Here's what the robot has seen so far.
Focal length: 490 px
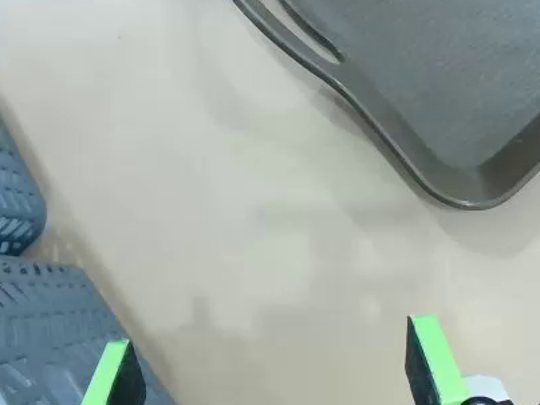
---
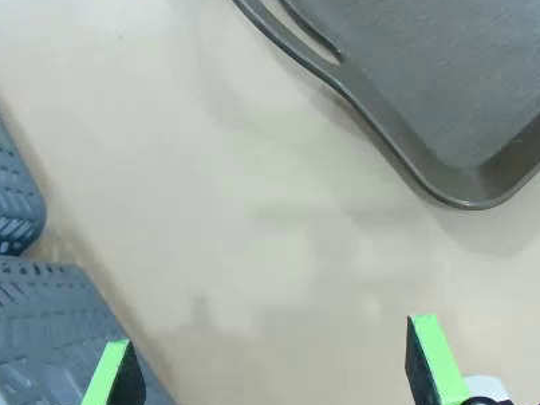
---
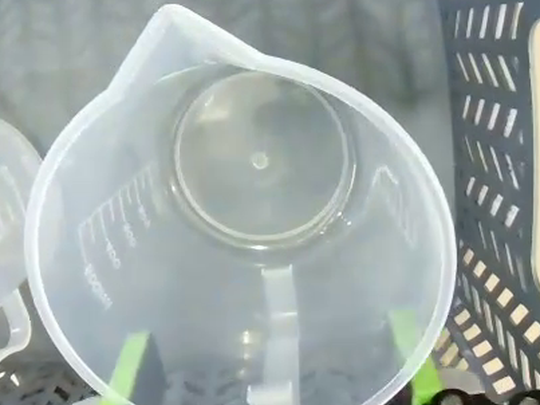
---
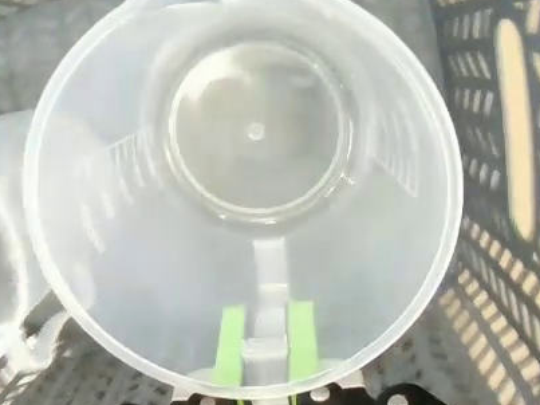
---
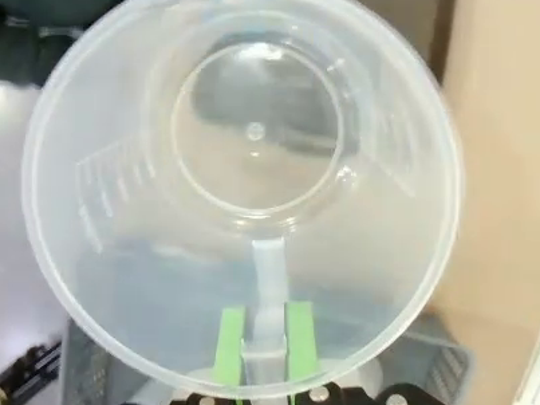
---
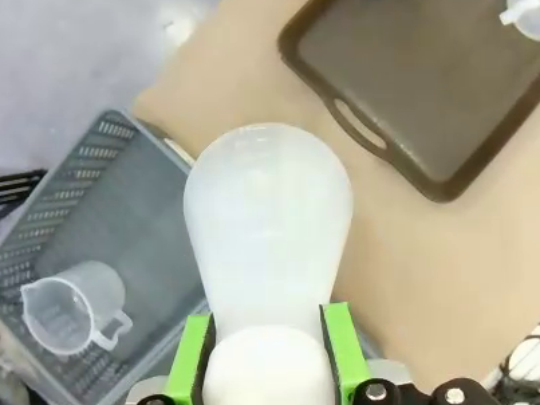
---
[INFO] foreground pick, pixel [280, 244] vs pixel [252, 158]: pixel [280, 244]
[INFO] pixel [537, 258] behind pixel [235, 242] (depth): 40.7 cm
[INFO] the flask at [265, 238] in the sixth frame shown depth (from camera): 17.0 cm
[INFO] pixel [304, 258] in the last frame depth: 16.7 cm
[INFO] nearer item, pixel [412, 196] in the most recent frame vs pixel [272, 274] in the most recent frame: pixel [272, 274] in the most recent frame
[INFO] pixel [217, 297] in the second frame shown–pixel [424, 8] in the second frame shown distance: 19.2 cm
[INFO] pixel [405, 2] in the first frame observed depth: 24.6 cm
